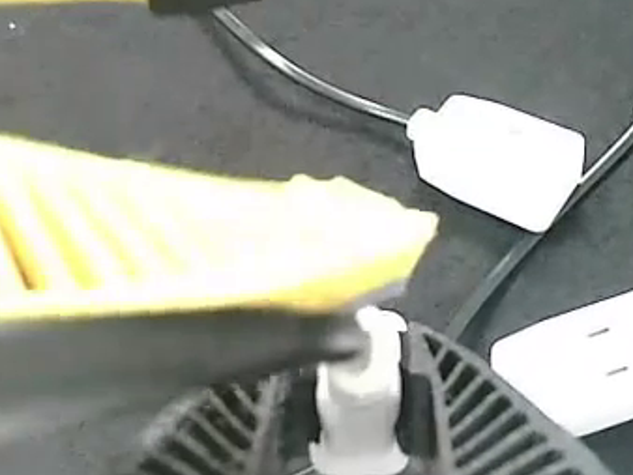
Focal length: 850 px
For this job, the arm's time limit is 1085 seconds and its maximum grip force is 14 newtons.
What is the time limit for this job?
1085 seconds
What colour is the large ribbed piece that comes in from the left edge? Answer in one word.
Yellow
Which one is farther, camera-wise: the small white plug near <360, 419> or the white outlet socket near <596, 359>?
The white outlet socket.
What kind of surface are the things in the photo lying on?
A flat, dark grey surface
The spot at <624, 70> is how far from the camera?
Approx. 29.4 centimeters.
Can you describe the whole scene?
A ribbed yellow piece with a dark edge reaches in from the left over a dark grey surface, close to a white connector-like object at the bottom centre. A white block on a cord lies at the upper right, and a white piece with two slots is partly in view at the lower right. A dark slatted, curved part runs along the bottom edge.
